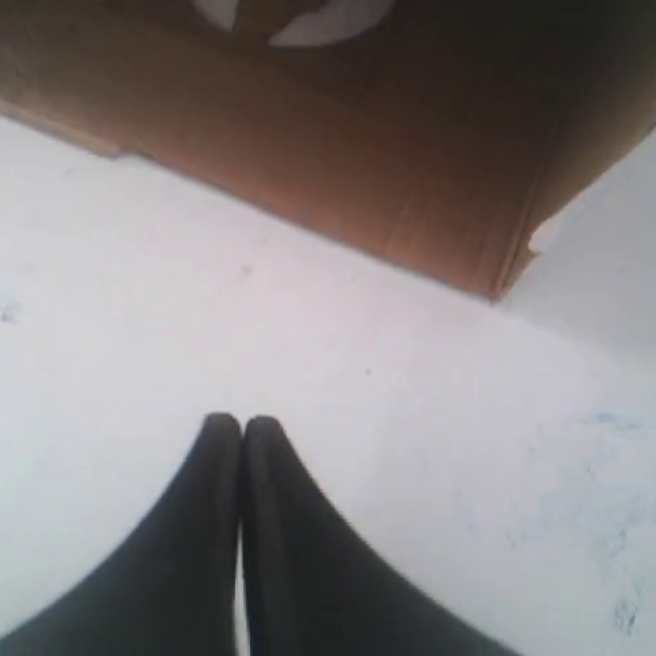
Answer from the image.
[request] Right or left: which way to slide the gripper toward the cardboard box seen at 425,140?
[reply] Right, judging by the image.
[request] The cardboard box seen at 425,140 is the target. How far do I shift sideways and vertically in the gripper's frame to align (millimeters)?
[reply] The gripper should go 55 mm right and 45 mm up.
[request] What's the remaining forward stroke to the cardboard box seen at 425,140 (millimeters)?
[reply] The cardboard box seen at 425,140: 111 mm.
